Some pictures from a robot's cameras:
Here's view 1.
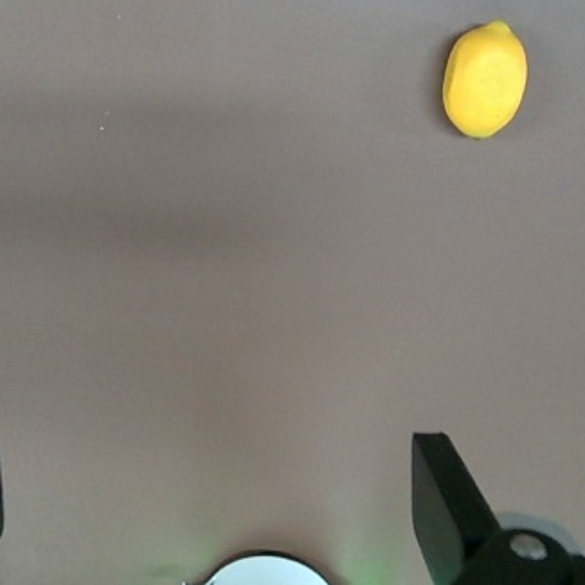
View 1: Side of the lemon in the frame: right.
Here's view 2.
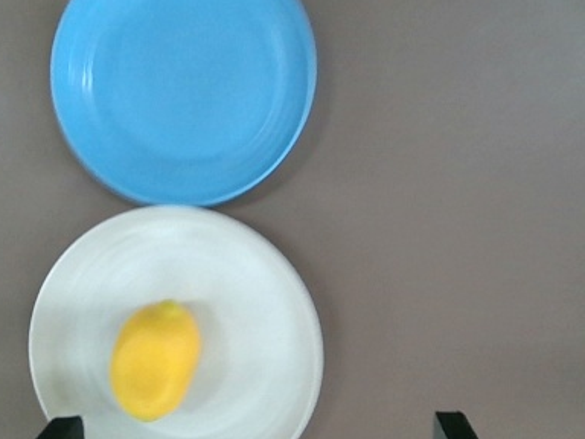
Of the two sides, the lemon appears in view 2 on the left.
